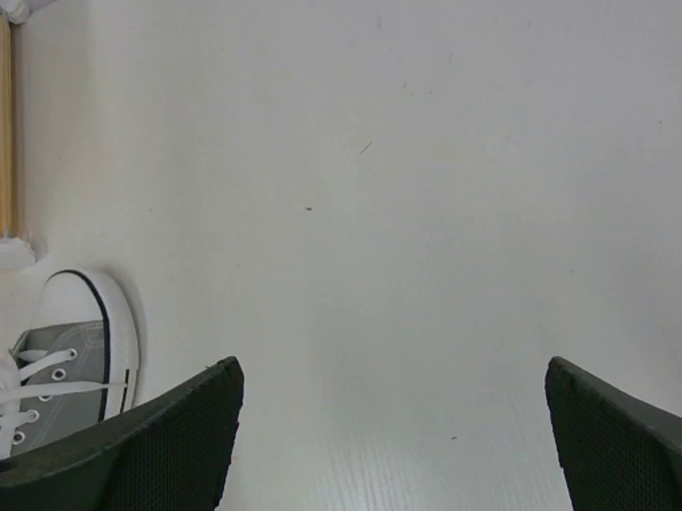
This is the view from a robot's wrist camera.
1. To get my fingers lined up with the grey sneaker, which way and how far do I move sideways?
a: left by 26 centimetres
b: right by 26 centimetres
a
